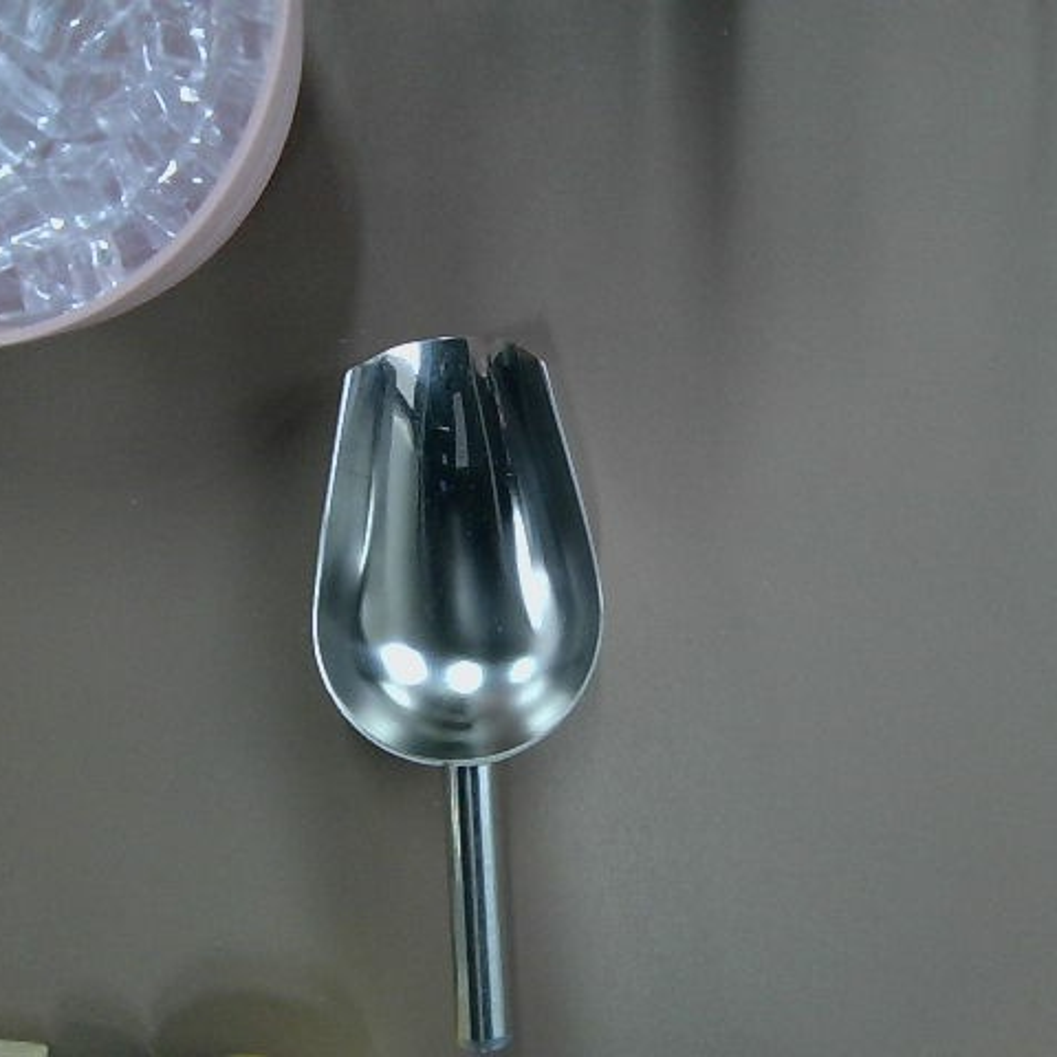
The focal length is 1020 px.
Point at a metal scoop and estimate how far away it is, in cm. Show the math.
Pixel: (456, 595)
Endpoints: (323, 676), (570, 706)
Size in the image = sqrt((570 - 323)^2 + (706 - 676)^2) = 249 px
Physical size: about 8.2 cm
Depth = focal length * physical size / size in the image = 1020 * 8.2 / 249 = 33.6 cm
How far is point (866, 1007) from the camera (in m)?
0.39
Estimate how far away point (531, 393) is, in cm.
35.3
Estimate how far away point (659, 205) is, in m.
0.36
